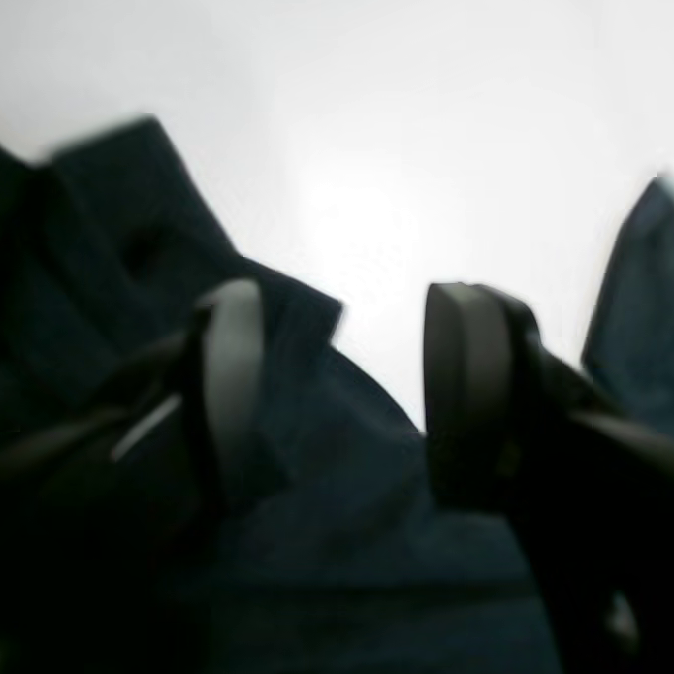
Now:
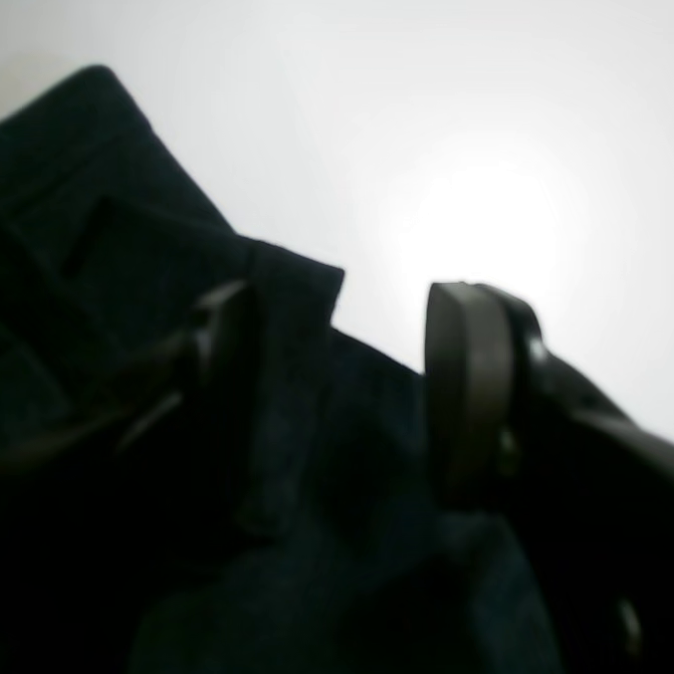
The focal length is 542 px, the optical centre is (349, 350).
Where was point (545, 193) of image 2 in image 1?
[435, 259]
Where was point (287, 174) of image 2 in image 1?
[265, 222]
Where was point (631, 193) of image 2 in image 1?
[485, 265]
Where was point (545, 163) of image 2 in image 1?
[436, 238]
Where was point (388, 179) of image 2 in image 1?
[337, 235]
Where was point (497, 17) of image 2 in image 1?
[410, 125]
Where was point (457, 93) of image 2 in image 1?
[383, 177]
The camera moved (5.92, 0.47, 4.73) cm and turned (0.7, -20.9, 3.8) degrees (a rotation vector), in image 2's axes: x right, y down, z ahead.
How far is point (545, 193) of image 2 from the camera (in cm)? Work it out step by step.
Same point in image 1: (435, 259)
Lens distortion: small
With the camera's turn undone = (435, 259) rotated by (-0.7, 20.9, -3.8) degrees = (653, 240)
Disparity in x = 653 - 545 = 108 px
Pixels from centre = 653 - 349 = 304 px
Depth = (focal length * move right - pixels from centre * move ahead) / disparity = (542 * 5.92 - 304 * 4.73) / 108 = (3208.64 - 1437.92) / 108 = 1770.72 / 108 = 16.4 cm
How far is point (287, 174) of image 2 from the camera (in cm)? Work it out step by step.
Same point in image 1: (265, 222)
Lens distortion: small
With the camera's turn undone = (265, 222) rotated by (-0.7, 20.9, -3.8) degrees = (457, 227)
Disparity in x = 457 - 287 = 170 px
Pixels from centre = 457 - 349 = 108 px
Depth = (focal length * move right - pixels from centre * move ahead) / disparity = (542 * 5.92 - 108 * 4.73) / 170 = (3208.64 - 510.84) / 170 = 2697.8 / 170 = 15.9 cm
